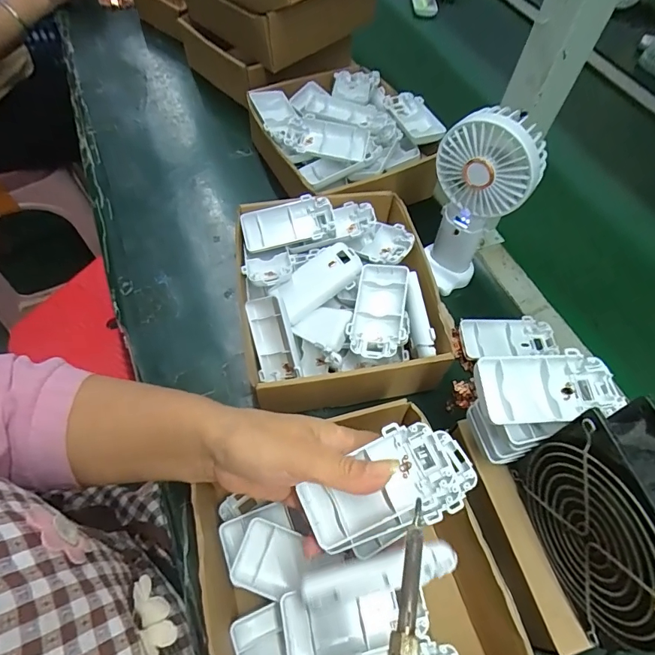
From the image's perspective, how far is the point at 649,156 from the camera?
0.640m

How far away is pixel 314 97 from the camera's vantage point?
533 millimetres

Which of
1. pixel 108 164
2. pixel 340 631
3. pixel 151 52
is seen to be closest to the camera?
pixel 340 631

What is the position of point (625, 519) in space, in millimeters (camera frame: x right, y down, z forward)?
(162, 104, 236)

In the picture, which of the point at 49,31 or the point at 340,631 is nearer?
the point at 340,631

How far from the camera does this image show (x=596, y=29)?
0.341 meters

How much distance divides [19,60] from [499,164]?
1072 millimetres

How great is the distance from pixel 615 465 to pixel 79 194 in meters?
1.145

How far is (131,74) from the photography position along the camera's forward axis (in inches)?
27.57

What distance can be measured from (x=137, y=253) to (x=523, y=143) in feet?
1.339

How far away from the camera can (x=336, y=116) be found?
0.515 m

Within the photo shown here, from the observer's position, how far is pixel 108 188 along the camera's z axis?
1.855 feet

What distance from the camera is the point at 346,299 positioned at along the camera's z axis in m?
0.429

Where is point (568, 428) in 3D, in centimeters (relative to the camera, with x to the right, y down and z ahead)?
(15.0, 6.3, 26.8)

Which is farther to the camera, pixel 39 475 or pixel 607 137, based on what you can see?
pixel 607 137

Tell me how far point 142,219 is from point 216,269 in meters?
0.119

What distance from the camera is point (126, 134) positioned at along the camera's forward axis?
2.044 feet

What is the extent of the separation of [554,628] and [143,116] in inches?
29.34

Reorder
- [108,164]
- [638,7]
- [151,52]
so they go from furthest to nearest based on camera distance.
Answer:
1. [638,7]
2. [151,52]
3. [108,164]

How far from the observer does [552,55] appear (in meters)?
0.346

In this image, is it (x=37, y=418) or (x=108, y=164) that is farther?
(x=108, y=164)

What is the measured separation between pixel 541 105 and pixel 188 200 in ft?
1.310

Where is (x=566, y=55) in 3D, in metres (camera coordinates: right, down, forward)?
(0.194, -0.220, 0.351)
